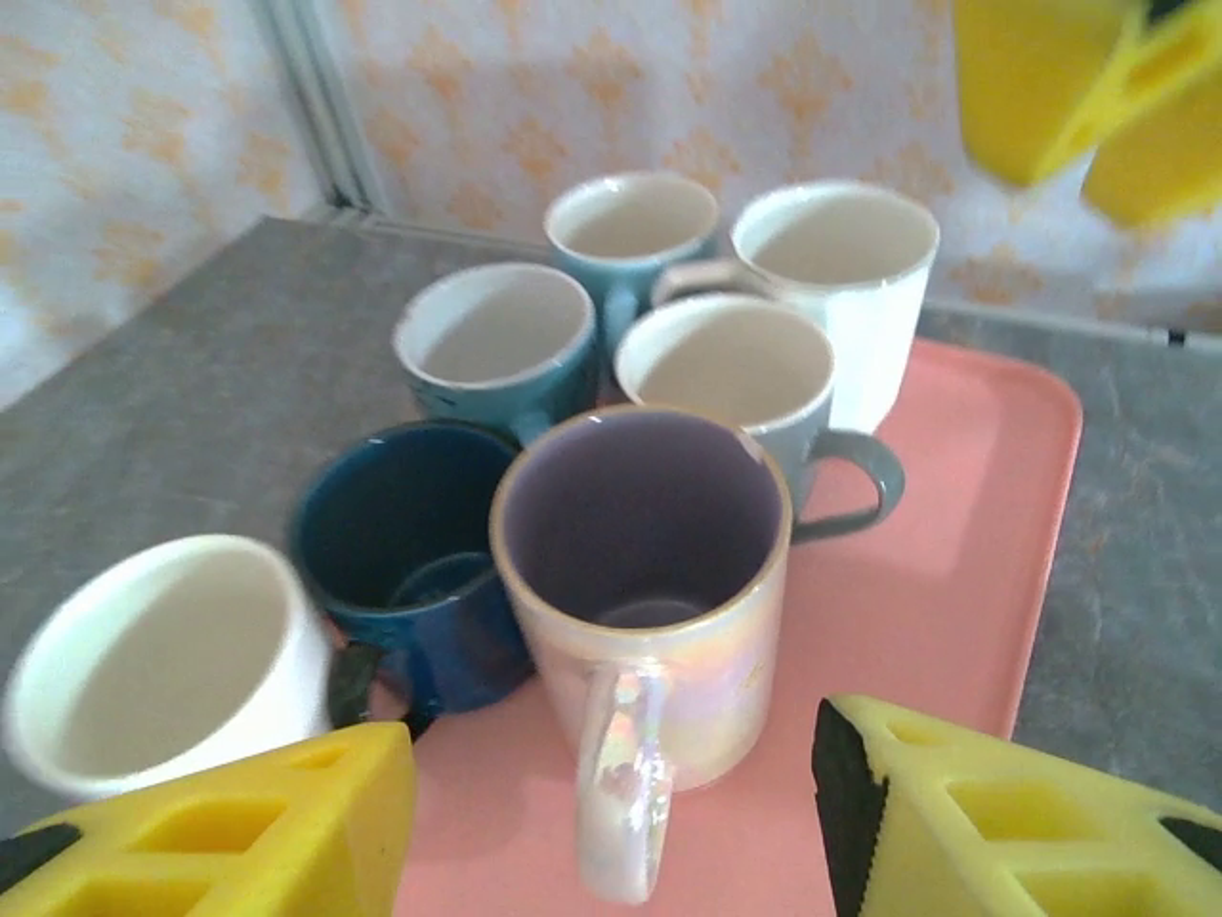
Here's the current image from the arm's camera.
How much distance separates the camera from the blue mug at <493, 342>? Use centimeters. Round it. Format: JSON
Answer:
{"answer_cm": 34}
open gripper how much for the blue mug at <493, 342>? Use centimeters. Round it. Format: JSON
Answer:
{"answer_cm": 8}
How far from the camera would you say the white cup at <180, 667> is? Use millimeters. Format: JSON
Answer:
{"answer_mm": 241}
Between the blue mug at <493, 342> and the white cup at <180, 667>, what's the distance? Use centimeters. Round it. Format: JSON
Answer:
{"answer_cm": 18}
